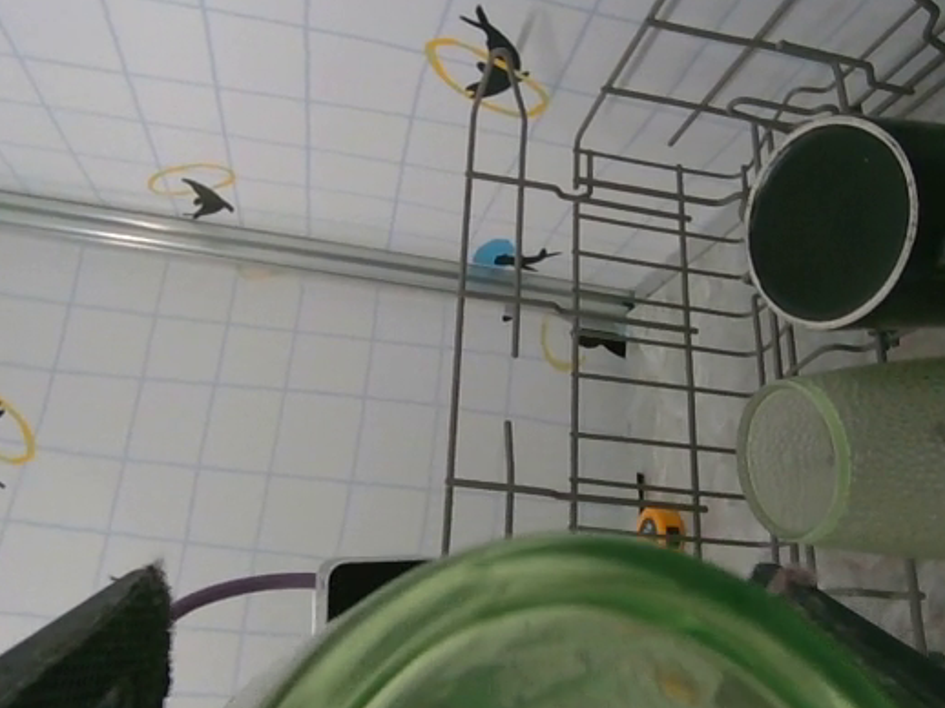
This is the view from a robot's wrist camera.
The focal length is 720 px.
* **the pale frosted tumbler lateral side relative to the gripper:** right
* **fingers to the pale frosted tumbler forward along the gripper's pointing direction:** 119 mm
